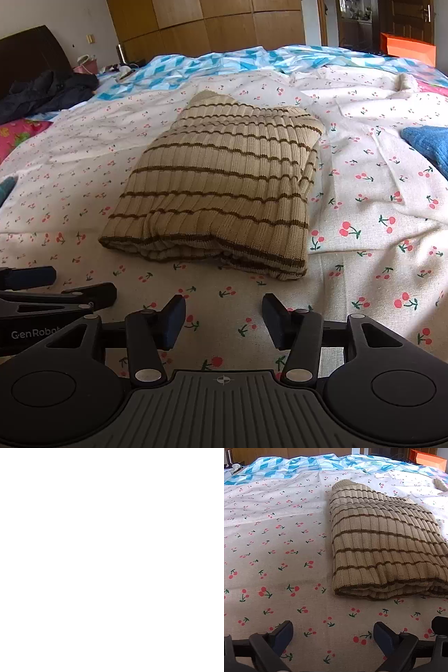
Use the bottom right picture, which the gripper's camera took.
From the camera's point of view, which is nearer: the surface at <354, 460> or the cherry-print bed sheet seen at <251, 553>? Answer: The cherry-print bed sheet seen at <251, 553> is closer.
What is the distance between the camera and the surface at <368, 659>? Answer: Around 13.7 cm.
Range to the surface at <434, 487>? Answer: 57.5 cm.
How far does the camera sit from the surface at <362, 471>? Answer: The depth is 64.7 cm.
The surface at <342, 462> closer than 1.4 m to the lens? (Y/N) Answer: Y
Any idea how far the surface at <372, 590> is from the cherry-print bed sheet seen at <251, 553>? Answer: ~19.1 cm
